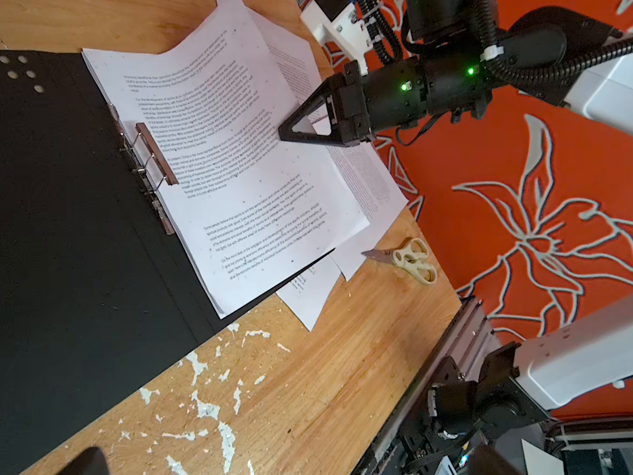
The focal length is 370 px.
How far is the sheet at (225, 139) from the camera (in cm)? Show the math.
Physical span ≈ 31.3 cm
Opposite edges: (177, 46), (295, 271)
Apparent span = sqrt((295 - 177)^2 + (271 - 46)^2) = 254 px
Depth = focal length * physical span / apparent span = 370 * 31.3 / 254 = 45.6 cm
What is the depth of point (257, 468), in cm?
34.1
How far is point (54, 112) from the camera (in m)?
0.34
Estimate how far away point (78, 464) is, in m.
0.08
